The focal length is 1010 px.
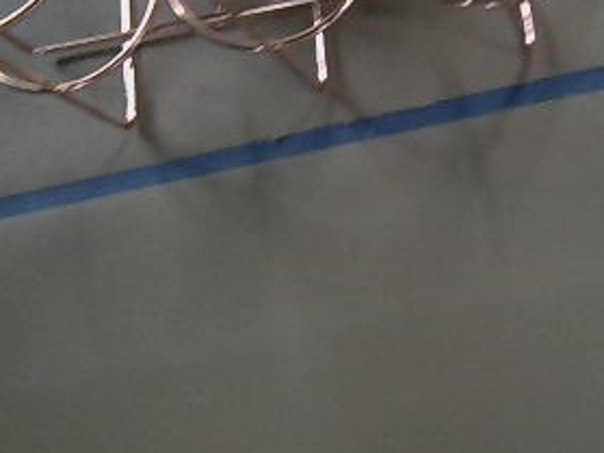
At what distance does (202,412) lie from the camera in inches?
16.33

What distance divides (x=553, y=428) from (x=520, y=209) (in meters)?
0.083

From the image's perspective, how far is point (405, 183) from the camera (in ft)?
1.324

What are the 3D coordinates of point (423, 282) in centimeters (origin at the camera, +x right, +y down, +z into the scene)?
(4.8, 2.2, 39.4)

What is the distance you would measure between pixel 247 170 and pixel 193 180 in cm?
2.5

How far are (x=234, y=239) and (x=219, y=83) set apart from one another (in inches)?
2.73

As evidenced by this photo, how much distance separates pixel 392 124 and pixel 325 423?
0.400ft

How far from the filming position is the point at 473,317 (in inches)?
15.20

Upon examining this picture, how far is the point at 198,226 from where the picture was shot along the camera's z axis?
43.0 cm

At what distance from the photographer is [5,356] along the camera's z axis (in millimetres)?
448

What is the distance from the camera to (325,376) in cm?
40.1

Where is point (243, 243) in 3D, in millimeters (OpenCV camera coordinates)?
(-24, 7, 421)

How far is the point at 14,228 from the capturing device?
0.458 m

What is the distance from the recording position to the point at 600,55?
387 mm

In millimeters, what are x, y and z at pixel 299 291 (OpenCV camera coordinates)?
(-1, 26, 410)

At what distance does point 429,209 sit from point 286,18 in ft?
0.348

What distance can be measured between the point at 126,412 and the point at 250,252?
3.26 inches

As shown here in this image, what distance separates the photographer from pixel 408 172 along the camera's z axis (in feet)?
1.325
